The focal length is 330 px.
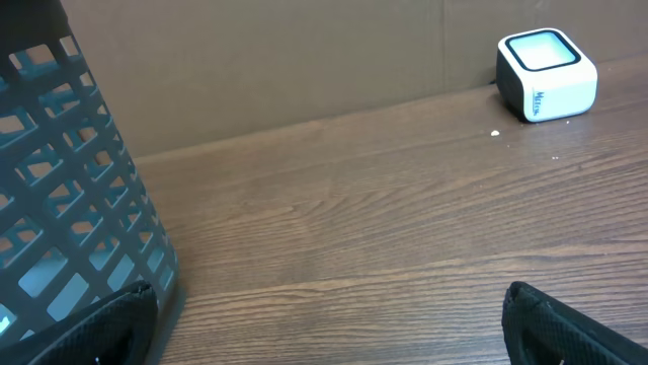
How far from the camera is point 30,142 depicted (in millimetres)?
168

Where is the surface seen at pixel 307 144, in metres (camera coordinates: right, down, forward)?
(-0.030, -0.064, 0.543)

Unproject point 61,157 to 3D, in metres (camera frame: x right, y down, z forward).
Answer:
(-0.150, -0.015, 0.185)

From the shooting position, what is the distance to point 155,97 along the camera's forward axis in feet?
1.97

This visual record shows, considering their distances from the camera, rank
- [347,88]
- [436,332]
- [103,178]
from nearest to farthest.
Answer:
1. [103,178]
2. [436,332]
3. [347,88]

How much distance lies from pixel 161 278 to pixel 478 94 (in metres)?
0.53

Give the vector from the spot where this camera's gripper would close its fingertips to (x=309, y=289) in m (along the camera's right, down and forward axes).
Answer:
(-0.014, 0.064, 0.207)

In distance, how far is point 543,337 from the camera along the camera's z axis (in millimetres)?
77

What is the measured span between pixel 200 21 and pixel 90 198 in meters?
0.43

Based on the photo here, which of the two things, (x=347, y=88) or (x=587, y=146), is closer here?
(x=587, y=146)

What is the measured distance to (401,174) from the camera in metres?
0.41

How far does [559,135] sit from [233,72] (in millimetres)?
501

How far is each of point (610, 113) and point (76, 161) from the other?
0.57 m

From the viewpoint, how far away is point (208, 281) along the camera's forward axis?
1.115 ft

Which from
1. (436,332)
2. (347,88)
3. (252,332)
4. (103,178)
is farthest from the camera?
(347,88)

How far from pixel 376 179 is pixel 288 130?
0.25 meters

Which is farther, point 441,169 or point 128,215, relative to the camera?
point 441,169

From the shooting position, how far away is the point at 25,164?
0.557 feet

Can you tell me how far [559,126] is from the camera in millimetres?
423

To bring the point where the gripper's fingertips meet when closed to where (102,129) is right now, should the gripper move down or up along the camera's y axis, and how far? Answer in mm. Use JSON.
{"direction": "up", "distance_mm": 70}

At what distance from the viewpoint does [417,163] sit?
0.43 meters

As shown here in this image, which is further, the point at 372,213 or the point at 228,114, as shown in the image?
the point at 228,114

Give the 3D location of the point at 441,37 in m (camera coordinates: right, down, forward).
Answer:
(0.190, -0.239, 0.534)

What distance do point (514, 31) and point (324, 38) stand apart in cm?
30.8

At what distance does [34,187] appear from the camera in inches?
6.58

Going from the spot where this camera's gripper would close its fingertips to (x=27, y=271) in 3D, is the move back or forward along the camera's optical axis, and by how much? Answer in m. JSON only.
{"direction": "forward", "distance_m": 0.065}

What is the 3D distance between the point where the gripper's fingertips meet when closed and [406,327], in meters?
0.19
